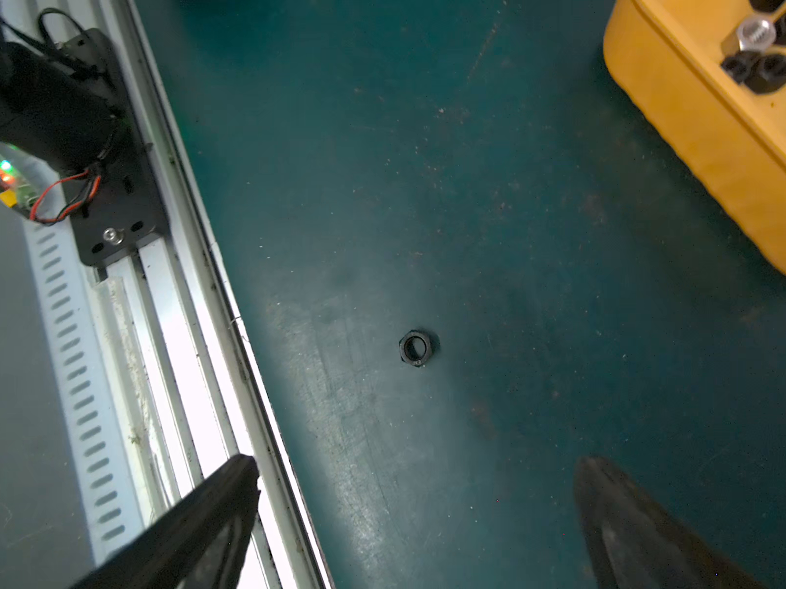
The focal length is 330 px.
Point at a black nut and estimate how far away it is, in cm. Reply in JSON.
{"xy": [774, 68], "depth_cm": 22.4}
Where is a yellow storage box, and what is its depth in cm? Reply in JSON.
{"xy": [729, 129], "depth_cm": 18.9}
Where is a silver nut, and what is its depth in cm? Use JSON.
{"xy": [755, 33], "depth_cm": 22.9}
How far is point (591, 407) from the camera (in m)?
0.210
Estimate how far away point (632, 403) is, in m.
0.208
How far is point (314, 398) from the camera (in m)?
0.231
